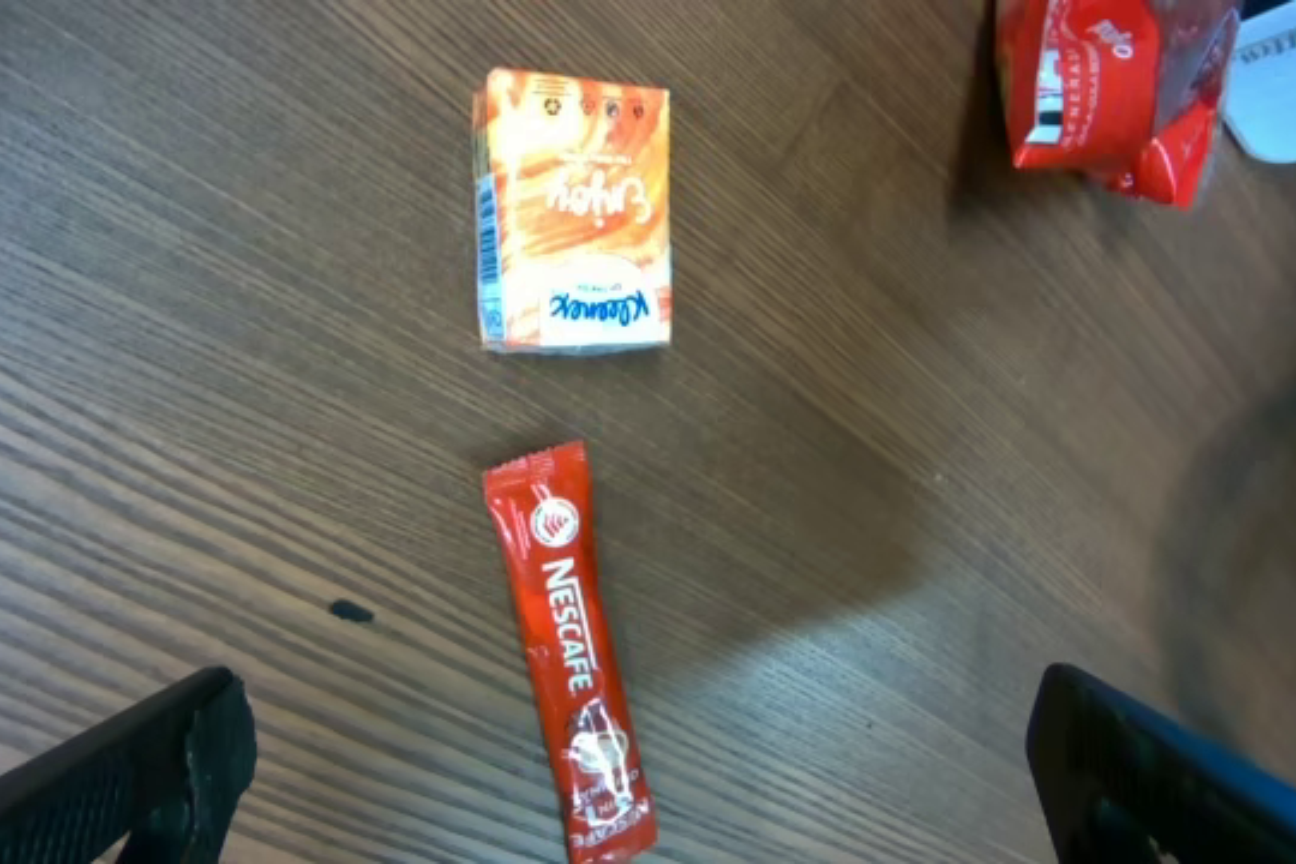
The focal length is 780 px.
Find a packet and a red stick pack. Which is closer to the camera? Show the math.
Packet: at (574, 248), depth: about 21.4 cm
Red stick pack: at (536, 488), depth: about 23.9 cm
Comparison: 21.4 < 23.9
Closer to the camera: packet
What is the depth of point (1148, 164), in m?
0.296
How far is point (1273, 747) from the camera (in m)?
0.476
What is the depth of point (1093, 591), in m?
0.379
